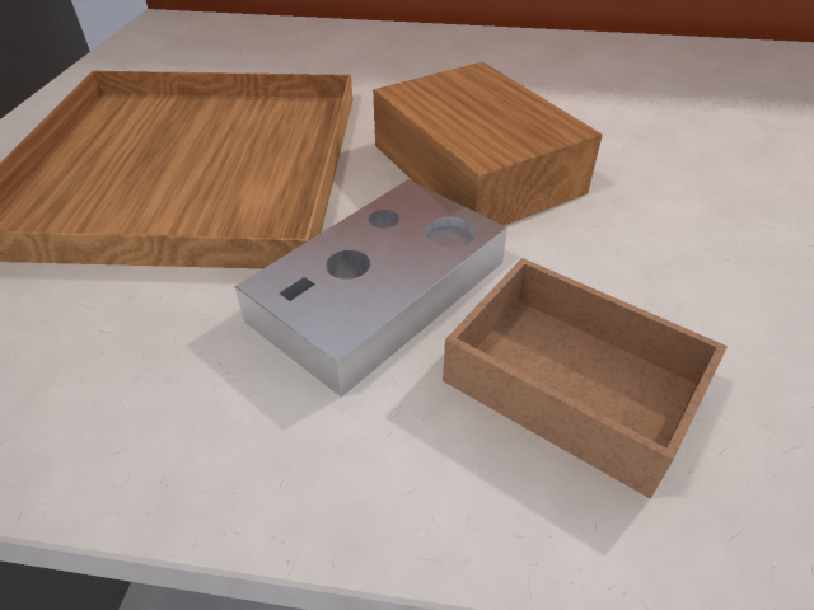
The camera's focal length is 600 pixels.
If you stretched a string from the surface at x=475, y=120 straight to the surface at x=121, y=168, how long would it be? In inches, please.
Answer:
11.5 inches
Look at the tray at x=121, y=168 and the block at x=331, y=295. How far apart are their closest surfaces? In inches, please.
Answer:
0.2 inches
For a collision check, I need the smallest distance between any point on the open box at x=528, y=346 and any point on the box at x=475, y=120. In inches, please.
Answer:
2.7 inches
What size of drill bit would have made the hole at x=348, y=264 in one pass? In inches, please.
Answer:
1.1 inches
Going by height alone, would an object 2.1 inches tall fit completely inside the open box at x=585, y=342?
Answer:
No
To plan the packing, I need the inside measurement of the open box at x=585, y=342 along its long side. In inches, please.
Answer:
4.4 inches
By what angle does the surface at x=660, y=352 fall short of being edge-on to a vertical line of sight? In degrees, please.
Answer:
0°
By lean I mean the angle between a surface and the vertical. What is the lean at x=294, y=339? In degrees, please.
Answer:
1°
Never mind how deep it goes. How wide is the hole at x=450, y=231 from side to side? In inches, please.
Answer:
1.3 inches
